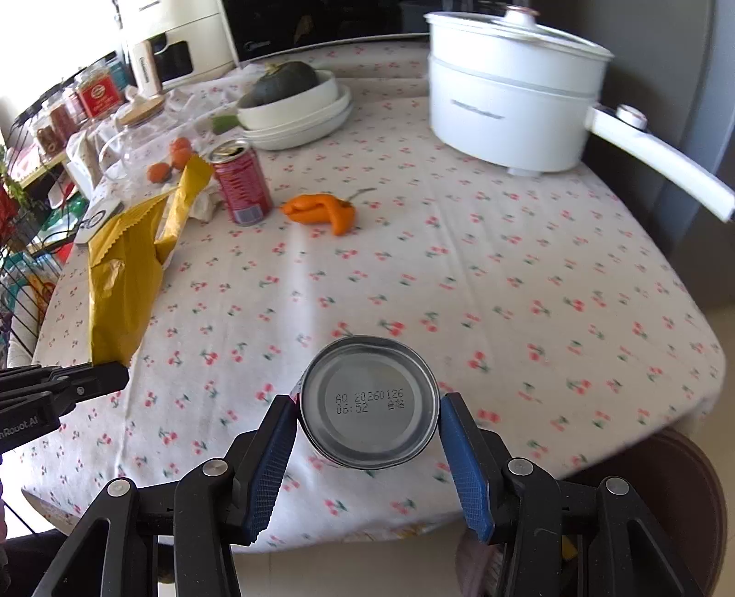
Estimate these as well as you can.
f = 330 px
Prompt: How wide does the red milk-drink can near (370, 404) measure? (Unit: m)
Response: 0.05

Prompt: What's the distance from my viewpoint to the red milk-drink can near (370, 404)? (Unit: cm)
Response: 11

